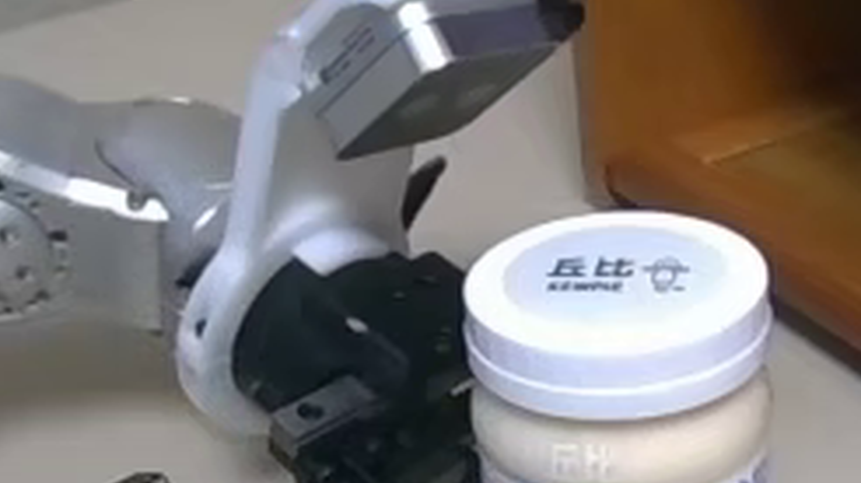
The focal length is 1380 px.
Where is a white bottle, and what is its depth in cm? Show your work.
Position in the image: (621, 323)
Edges: (488, 477), (764, 477)
Apparent size = 764 - 488 = 276 px
Physical size ≈ 5.0 cm
Depth = focal length * physical size / apparent size = 1380 * 5.0 / 276 = 25.0 cm
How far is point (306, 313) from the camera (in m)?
0.29
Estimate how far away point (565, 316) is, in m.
0.24
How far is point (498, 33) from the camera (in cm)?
26.4
